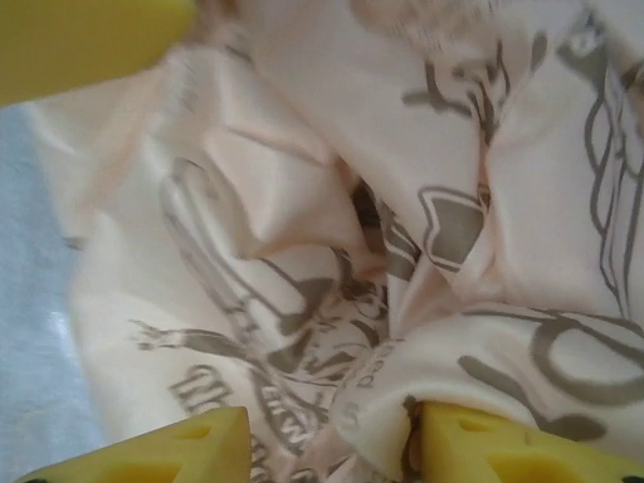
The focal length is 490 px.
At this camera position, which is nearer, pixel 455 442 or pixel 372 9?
pixel 455 442

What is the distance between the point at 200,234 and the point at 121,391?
0.229 feet

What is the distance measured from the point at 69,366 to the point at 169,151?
0.107 m

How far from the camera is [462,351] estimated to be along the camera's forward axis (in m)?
0.088

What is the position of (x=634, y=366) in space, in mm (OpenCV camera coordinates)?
(54, 22, 83)

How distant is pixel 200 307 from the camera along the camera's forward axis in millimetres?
164

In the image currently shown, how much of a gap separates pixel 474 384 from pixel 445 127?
7.1cm

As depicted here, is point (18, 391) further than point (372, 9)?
Yes

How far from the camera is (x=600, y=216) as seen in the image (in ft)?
0.360

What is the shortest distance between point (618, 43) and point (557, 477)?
13.4 centimetres

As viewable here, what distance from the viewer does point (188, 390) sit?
0.546ft

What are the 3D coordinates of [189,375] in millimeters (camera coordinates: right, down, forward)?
(-45, 46, 168)

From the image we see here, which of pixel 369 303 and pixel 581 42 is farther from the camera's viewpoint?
pixel 369 303

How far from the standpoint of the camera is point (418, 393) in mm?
85

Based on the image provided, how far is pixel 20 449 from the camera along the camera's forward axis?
194 mm

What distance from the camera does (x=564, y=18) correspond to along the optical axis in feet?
0.379

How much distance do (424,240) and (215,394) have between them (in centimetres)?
9.1

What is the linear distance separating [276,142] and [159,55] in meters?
0.070

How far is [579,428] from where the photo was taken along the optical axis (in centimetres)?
8.2

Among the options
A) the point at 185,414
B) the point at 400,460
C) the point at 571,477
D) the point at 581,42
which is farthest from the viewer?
the point at 185,414

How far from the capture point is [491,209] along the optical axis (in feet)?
0.392

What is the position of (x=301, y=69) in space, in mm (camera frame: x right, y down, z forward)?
(-6, -51, 146)

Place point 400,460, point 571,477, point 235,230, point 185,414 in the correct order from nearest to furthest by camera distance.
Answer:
point 571,477 < point 400,460 < point 235,230 < point 185,414
